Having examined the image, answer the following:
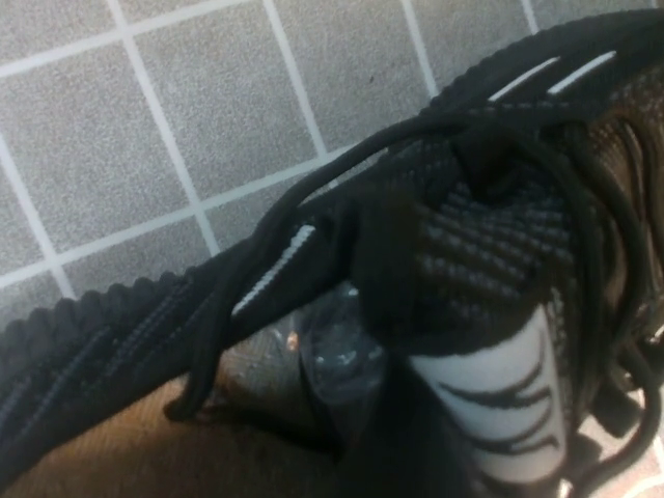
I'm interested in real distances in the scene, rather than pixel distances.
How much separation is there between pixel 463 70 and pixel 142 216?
0.10 m

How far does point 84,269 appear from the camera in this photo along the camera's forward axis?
0.16 meters

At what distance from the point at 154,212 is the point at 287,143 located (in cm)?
4.2

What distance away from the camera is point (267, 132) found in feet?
0.57

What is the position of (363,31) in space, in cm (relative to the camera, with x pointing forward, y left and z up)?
(18.1, -1.2, 6.5)

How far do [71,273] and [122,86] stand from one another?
0.05 m

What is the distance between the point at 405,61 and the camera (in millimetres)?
185

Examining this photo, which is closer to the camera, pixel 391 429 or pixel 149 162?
pixel 391 429

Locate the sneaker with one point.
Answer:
(156, 323)

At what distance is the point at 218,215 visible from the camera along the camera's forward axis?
0.17m

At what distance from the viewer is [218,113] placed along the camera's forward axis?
0.17 metres

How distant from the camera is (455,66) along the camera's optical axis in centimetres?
19.0

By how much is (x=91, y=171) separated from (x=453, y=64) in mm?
109

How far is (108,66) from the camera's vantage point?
0.530 feet

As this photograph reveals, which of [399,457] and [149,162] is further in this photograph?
[149,162]

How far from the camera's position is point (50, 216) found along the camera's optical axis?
6.29 inches

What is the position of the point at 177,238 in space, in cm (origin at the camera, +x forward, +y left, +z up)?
(16.9, 3.9, 0.5)

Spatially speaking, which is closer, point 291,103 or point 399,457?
point 399,457
